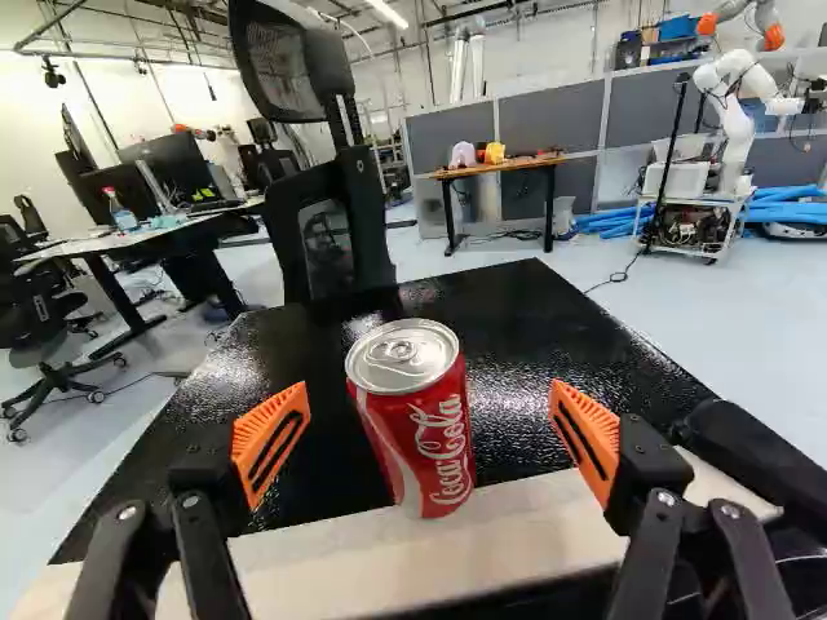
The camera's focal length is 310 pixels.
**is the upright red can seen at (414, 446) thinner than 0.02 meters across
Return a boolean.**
false

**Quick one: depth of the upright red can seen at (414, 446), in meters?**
About 0.143 meters.

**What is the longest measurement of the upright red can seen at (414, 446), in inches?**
I make the upright red can seen at (414, 446) about 4.6 inches.

